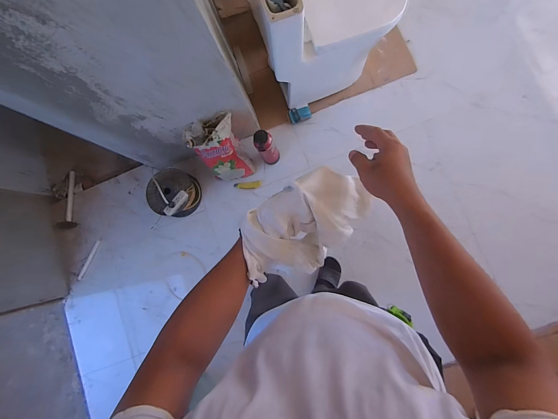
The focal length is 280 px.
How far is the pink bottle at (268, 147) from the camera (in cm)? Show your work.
Opposite edges: (257, 130), (274, 164)
Actual span ≈ 17.7 cm
Span in pixels = sqrt((274 - 257)^2 + (164 - 130)^2) = 38 px
Distance = focal length * actual span / span in pixels = 280 * 17.7 / 38 = 130.4 cm
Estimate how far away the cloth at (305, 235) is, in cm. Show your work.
Opposite edges: (247, 276), (371, 194)
Actual span ≈ 27.5 cm
Span in pixels = sqrt((371 - 247)^2 + (276 - 194)^2) = 149 px
Distance = focal length * actual span / span in pixels = 280 * 27.5 / 149 = 51.7 cm
